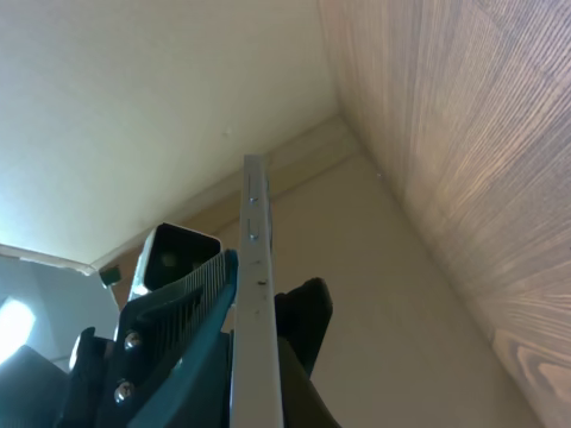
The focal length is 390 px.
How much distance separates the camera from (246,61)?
64.4cm

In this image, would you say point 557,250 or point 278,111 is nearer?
point 557,250

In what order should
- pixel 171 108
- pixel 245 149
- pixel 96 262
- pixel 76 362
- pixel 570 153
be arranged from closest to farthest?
pixel 76 362
pixel 570 153
pixel 171 108
pixel 245 149
pixel 96 262

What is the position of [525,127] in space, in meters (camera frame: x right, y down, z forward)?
(0.175, -0.063, 0.296)

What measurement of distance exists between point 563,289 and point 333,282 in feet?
1.690

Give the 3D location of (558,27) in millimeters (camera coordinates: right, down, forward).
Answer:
(148, -101, 221)

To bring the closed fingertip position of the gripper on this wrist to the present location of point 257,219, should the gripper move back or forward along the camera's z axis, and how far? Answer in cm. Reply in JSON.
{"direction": "forward", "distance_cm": 2.3}

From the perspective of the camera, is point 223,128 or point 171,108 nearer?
point 171,108

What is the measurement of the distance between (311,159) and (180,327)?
83.3cm

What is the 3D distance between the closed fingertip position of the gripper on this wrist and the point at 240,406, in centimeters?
2.9

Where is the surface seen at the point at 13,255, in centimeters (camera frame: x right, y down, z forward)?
(-58.3, 8.8, 77.8)

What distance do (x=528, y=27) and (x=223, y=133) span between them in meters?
0.616

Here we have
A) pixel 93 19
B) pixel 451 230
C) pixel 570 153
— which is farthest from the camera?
pixel 451 230

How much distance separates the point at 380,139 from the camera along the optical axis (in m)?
0.710

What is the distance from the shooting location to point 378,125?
0.669 metres

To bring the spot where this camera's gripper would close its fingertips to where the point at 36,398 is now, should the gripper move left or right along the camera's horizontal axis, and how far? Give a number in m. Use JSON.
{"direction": "left", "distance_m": 0.122}

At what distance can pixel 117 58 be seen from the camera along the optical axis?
51.3cm

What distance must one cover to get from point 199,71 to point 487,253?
0.496m

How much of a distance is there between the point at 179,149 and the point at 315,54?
31.9 centimetres

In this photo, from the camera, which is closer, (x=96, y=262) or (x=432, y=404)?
(x=432, y=404)

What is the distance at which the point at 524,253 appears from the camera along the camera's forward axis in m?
0.413

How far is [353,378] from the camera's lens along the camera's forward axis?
803 mm

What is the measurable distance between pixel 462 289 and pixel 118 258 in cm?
82.8

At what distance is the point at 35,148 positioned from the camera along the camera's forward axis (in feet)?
1.874

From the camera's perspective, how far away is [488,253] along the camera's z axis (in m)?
0.512

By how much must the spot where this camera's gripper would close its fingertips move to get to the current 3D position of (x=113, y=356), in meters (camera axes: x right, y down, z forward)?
(-0.059, 0.021, 0.050)

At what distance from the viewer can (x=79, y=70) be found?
49.9 cm
